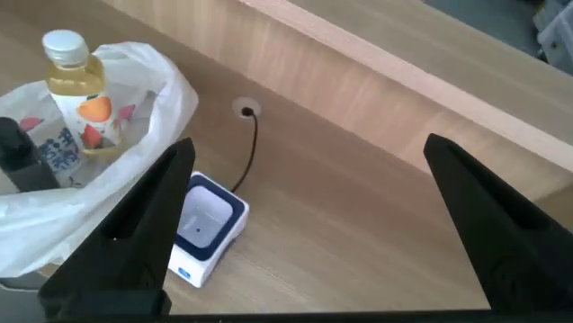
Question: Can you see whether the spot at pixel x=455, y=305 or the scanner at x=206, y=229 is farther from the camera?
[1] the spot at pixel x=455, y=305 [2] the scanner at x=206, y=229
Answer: 1

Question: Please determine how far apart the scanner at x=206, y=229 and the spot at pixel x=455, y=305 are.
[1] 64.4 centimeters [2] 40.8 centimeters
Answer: 2

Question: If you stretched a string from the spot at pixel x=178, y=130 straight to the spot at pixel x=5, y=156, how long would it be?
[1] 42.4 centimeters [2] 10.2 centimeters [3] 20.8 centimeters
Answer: 3

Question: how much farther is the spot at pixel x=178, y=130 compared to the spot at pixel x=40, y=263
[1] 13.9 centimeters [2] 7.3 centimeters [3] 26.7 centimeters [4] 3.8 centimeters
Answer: 1

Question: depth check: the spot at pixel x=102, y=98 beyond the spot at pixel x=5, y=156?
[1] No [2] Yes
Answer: 2

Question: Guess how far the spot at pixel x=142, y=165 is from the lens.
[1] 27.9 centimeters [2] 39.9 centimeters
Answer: 2

